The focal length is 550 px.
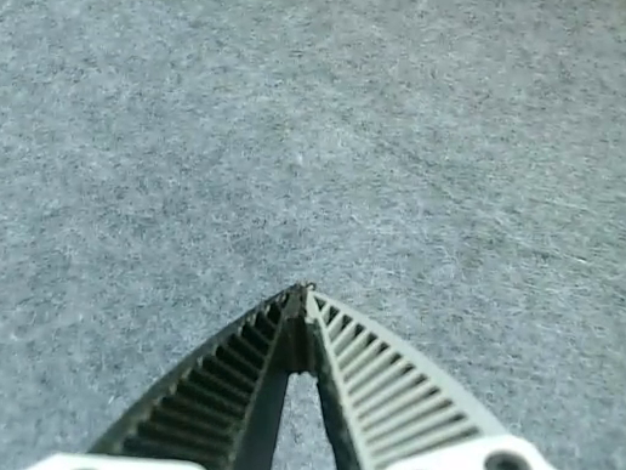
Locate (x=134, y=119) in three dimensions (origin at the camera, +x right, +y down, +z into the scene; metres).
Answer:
(-0.079, -0.051, 0.244)

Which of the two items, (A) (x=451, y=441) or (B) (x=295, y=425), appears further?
(B) (x=295, y=425)

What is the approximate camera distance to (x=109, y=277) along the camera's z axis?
0.702ft

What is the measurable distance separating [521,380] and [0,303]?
19.3 centimetres

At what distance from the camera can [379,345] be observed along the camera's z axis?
0.357 feet

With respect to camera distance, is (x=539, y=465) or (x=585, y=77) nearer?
(x=539, y=465)

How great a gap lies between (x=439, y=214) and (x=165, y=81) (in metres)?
0.138

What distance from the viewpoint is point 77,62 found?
0.258m

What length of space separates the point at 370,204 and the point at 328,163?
27 mm

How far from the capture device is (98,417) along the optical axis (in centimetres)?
19.3

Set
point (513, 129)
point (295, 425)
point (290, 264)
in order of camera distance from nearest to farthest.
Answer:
point (295, 425), point (290, 264), point (513, 129)

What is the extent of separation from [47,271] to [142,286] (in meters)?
0.037

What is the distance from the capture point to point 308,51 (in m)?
0.260

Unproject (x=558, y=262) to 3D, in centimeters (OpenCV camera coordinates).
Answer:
(9.7, 1.1, 21.3)

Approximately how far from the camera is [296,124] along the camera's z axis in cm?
24.2

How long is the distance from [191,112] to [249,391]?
0.172m

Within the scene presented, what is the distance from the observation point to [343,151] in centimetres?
23.6

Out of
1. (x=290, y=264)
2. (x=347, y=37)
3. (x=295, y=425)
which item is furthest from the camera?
(x=347, y=37)

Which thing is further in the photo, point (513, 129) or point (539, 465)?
point (513, 129)

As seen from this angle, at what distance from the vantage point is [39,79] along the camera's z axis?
0.834 ft

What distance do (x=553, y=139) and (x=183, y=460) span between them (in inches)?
8.35

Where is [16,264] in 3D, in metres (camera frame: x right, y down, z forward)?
(-0.114, 0.011, 0.217)

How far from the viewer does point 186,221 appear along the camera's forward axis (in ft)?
0.732
